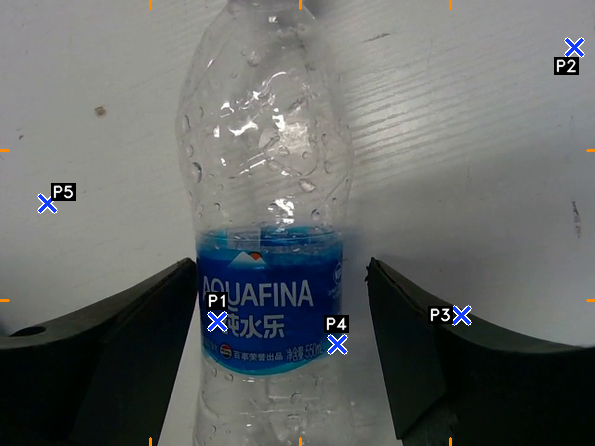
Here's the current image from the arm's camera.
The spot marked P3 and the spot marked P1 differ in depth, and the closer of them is the spot marked P3.
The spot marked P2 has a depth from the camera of 0.138 m.
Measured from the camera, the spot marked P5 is 0.206 m away.
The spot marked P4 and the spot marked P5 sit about 0.182 m from each other.
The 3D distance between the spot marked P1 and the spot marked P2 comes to 0.168 m.
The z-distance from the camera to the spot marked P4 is 0.138 m.
